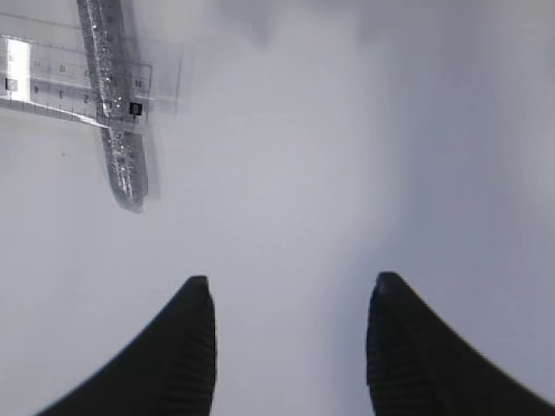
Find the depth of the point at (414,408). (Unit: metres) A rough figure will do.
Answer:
0.09 m
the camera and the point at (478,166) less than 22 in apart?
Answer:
yes
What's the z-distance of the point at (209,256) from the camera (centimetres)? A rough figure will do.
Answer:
27 cm
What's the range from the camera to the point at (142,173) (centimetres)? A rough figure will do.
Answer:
25 cm
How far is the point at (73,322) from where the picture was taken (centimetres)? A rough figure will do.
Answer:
29 cm
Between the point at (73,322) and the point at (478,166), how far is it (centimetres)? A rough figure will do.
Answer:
21 cm
